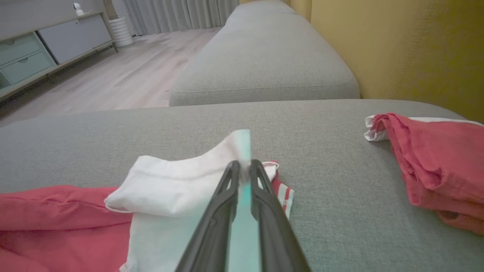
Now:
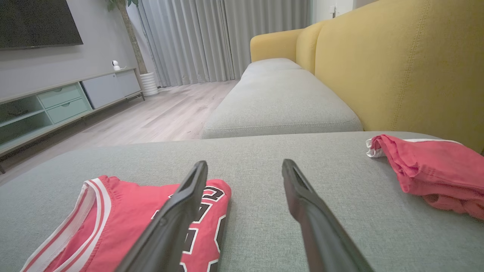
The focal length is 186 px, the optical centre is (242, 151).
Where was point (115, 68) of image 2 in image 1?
[78, 12]
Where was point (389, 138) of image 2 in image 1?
[399, 120]
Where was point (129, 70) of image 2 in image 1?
[94, 14]
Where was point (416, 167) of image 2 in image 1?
[437, 174]
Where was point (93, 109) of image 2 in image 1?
[57, 65]
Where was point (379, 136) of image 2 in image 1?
[386, 116]
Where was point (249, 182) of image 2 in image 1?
hidden
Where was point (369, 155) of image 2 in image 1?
[368, 138]
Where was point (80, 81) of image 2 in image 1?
[35, 30]
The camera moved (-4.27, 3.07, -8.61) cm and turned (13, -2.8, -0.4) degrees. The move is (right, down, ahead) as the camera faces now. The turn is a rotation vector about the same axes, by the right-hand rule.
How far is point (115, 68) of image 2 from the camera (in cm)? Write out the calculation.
Same point in image 1: (78, 12)
Lens distortion: too large to triangulate
Depth ≈ 257.4 cm
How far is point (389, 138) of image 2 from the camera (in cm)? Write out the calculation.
Same point in image 1: (399, 120)
Lens distortion: small
With the camera's turn undone = (399, 120) rotated by (-13, 2.8, 0.4) degrees = (413, 163)
Disparity in y = 163 - 138 = 25 px
Pixels from centre = 163 - 151 = 12 px
Depth = (focal length × move down - pixels from centre × move ahead) / disparity = (186 × 3.07 - 12 × (-8.61)) / 25 = (571.02 - (-103.32)) / 25 = 674.34 / 25 = 27.0 cm
